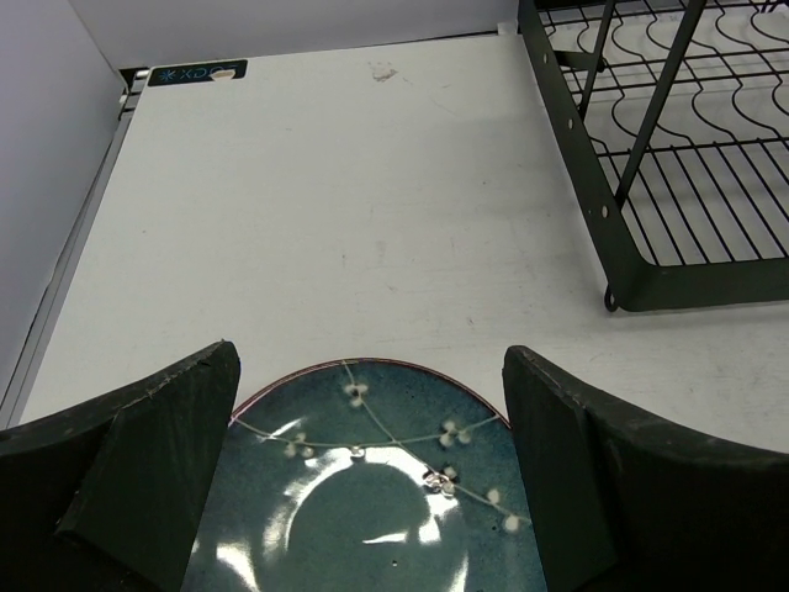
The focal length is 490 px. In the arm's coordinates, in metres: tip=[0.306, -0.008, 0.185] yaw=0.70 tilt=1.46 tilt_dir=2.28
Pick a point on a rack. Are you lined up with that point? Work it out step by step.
Rack: at (692, 249)
Where the gripper would land, going straight down: (392, 482)
Error right in the image: about 0.229 m
Error up in the image: about 0.168 m
Image right, in the arm's axes = (cos(yaw), sin(yaw)) = (cos(0.70), sin(0.70)) = (0.765, 0.644)
Image up, in the arm's axes = (-sin(yaw), cos(yaw)) = (-0.644, 0.765)
Move = error right * image right + error up * image up = 0.229 * (0.765, 0.644) + 0.168 * (-0.644, 0.765) = (0.067, 0.276) m
New position = tip + move = (0.306, -0.008) + (0.067, 0.276) = (0.373, 0.268) m
Distance to move = sqrt(0.067^2 + 0.276^2) = 0.284 m
Lined up (within 0.02 m)? 0.284 >= 0.02, so no
